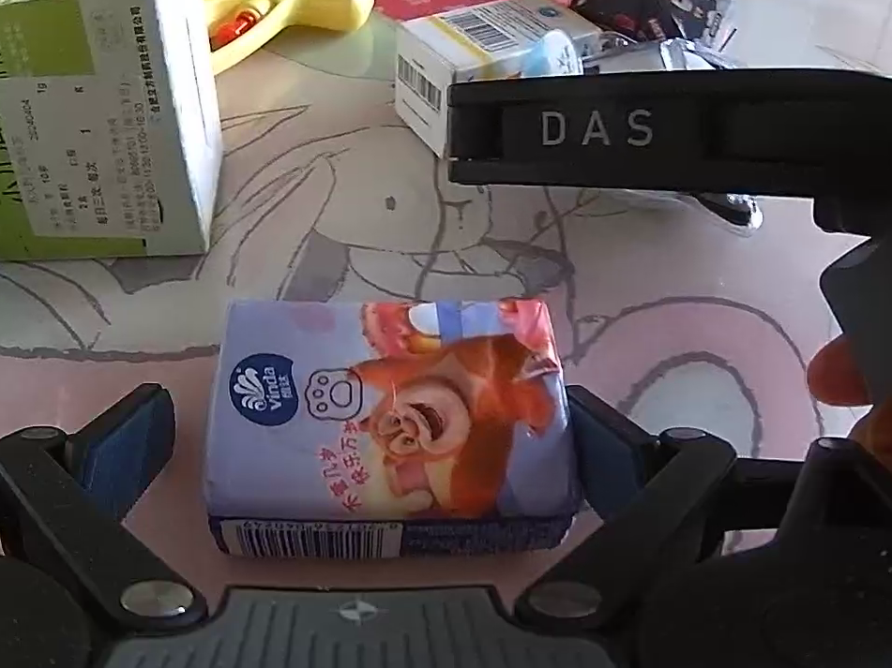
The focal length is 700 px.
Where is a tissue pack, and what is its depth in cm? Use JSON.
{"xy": [359, 426], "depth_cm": 12.0}
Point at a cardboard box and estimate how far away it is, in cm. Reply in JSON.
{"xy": [63, 58], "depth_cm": 14.3}
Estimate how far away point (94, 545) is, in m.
0.071
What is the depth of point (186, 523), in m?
0.132
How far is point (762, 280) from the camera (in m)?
0.163
